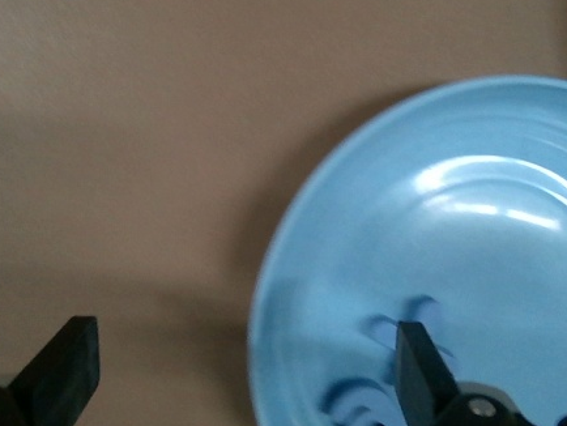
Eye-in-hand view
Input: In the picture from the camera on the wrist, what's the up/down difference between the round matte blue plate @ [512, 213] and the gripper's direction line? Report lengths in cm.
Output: up 3.3 cm
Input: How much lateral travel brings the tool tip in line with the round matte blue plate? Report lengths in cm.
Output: right 10.6 cm
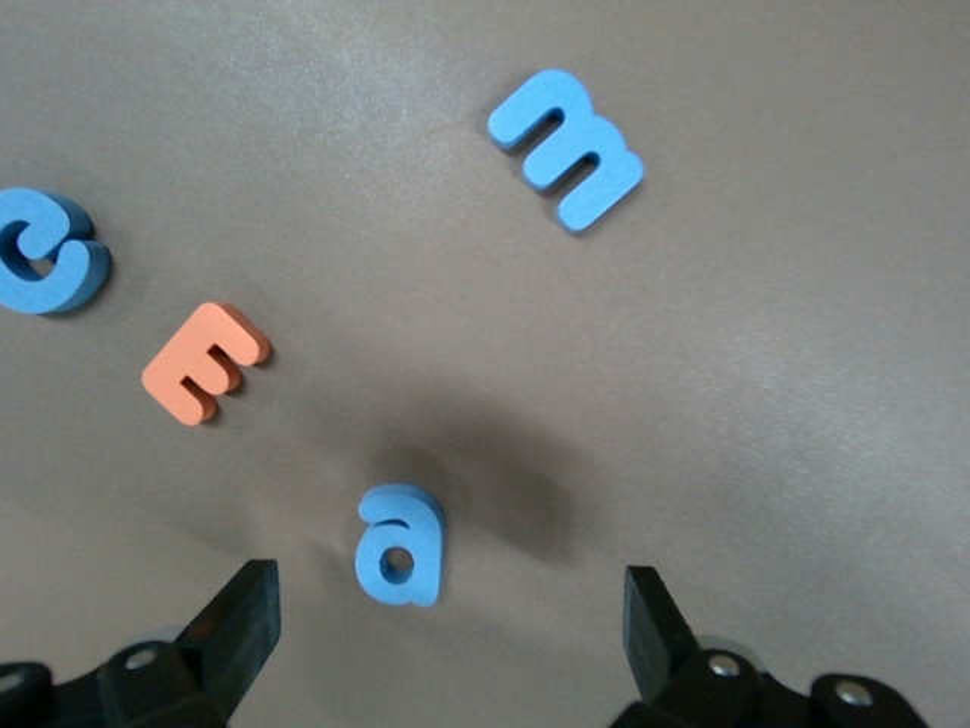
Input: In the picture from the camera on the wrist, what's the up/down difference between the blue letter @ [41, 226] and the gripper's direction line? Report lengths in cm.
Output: up 10.0 cm
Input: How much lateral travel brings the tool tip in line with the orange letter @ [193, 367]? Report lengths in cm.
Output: left 6.9 cm
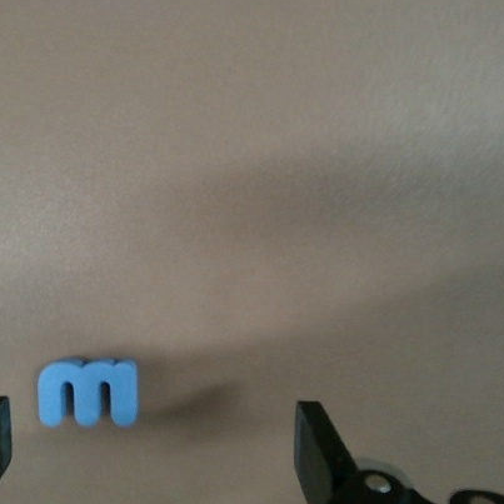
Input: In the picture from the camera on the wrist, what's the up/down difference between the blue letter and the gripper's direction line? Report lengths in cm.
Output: up 0.9 cm
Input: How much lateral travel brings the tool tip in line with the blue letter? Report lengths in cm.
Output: left 2.6 cm
